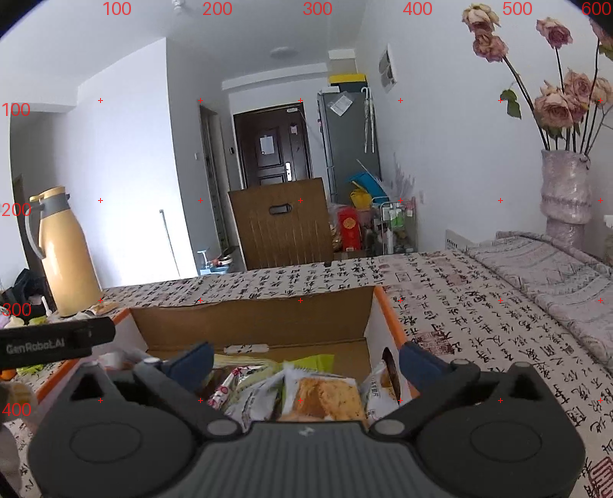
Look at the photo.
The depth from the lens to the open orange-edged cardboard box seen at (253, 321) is 0.3 meters.
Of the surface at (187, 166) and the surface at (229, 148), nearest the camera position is the surface at (187, 166).
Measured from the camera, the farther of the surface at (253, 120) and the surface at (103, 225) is the surface at (253, 120).
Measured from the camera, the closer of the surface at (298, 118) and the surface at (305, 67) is the surface at (305, 67).
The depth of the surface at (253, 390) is 0.2 meters.
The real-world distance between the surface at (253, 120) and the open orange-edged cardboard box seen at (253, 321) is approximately 4.7 meters.
